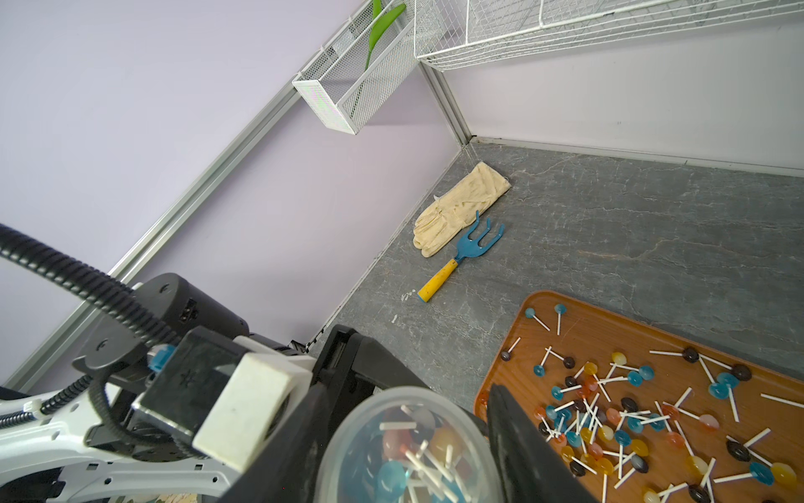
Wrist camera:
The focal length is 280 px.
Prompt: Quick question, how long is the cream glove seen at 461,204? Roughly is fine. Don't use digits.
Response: Two hundred forty-six millimetres.

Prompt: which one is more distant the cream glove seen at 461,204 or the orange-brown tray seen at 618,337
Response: The cream glove.

